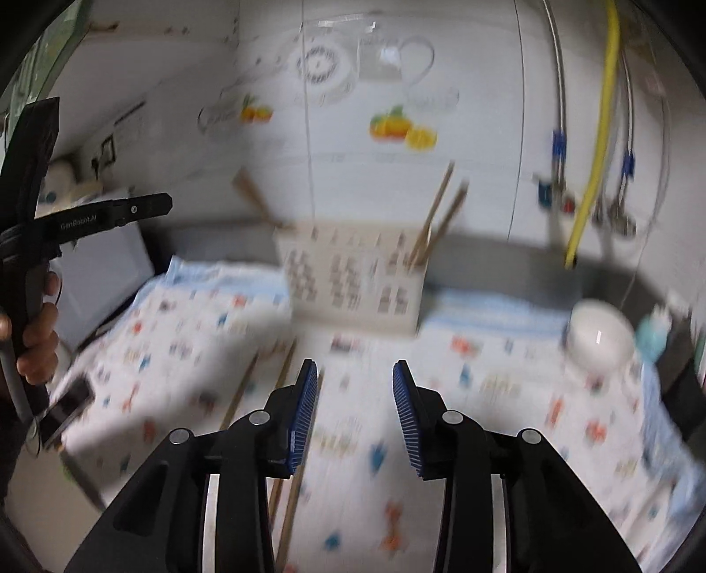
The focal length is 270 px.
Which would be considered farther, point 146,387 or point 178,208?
point 178,208

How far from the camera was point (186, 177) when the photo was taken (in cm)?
46.0

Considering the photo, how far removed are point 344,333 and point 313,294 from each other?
72mm

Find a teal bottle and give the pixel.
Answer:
(653,335)

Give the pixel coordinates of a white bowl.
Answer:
[599,337]

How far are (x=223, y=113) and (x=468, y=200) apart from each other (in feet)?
1.493

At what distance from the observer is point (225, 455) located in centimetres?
5.9

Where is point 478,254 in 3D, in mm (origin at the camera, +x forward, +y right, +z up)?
(400, 203, 74)

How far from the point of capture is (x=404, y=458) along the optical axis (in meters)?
0.234

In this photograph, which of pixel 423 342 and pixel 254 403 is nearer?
pixel 254 403

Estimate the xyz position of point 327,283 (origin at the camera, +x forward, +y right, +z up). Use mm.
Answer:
(352, -32, 21)

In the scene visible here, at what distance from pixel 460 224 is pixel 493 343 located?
19.3 centimetres

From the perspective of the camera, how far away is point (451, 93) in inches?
11.24

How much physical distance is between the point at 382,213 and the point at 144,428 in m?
0.476

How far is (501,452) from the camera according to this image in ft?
0.208

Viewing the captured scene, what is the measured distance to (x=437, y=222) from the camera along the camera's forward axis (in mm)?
409

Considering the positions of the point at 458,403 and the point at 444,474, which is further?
the point at 458,403

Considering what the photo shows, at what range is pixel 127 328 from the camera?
15.89 inches

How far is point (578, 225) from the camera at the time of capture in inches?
12.57

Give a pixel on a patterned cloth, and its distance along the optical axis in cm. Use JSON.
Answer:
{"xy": [507, 396], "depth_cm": 27.9}
